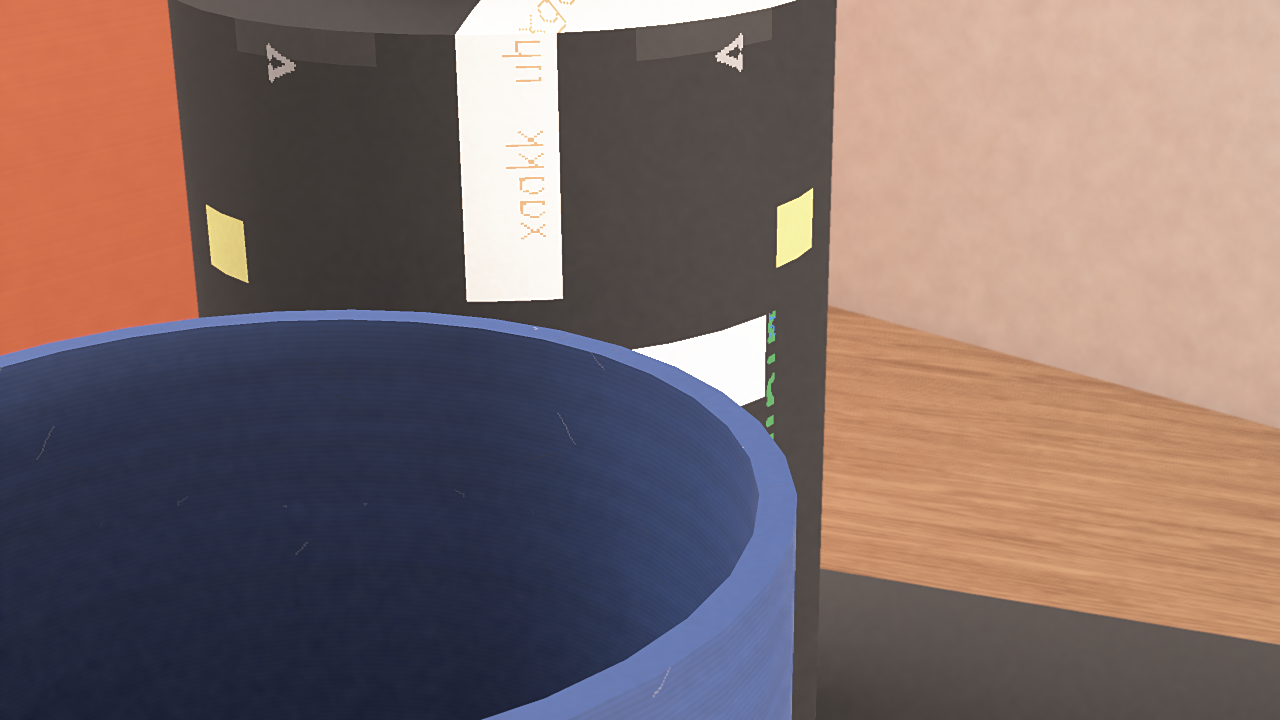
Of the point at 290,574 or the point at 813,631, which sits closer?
the point at 290,574

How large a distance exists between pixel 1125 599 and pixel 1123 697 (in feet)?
9.679

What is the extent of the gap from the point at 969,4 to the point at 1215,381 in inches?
37.94

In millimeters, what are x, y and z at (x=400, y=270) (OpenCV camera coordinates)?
(-28, -11, 221)

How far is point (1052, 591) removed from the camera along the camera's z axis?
125.26 inches

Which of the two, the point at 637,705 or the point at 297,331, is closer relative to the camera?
the point at 637,705

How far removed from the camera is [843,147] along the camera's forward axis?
4397mm

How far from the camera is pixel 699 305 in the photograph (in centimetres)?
23.0

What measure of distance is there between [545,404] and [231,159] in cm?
6.7

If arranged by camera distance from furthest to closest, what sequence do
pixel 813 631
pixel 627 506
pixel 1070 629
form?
1. pixel 1070 629
2. pixel 813 631
3. pixel 627 506

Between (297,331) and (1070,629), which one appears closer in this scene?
(297,331)

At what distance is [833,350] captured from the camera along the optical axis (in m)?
4.269

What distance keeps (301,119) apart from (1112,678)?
18.1cm

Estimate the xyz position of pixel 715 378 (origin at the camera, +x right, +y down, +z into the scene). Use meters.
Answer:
(0.009, 0.002, 0.235)

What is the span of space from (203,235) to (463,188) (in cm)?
4.4

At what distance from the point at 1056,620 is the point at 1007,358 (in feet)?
12.935

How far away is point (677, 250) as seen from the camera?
0.226 meters

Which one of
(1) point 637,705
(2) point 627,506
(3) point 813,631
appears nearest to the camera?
(1) point 637,705

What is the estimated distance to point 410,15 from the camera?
21.2 cm

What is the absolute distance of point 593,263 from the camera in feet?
0.727

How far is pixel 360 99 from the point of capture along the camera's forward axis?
0.706 feet

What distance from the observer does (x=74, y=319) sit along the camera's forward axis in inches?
151.73

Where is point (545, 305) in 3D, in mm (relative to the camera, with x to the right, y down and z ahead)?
(-11, -6, 222)
